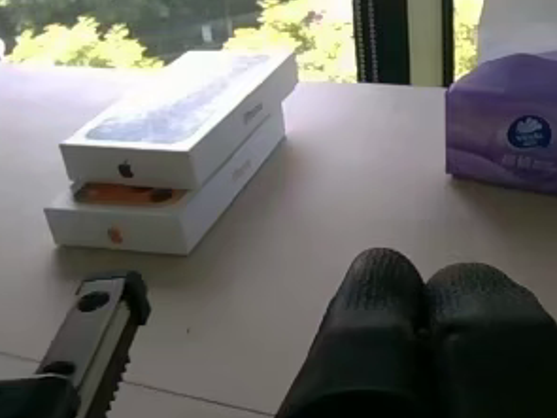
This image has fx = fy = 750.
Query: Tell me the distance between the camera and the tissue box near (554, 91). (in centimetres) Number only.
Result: 40.4
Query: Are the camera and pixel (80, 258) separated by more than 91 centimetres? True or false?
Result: false
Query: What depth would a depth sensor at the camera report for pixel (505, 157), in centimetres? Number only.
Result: 43.9
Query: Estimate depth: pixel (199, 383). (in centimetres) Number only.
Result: 33.2
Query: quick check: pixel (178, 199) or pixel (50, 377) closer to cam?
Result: pixel (50, 377)
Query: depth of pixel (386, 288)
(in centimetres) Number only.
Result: 8.3
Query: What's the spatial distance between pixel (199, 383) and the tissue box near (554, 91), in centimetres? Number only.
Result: 24.5
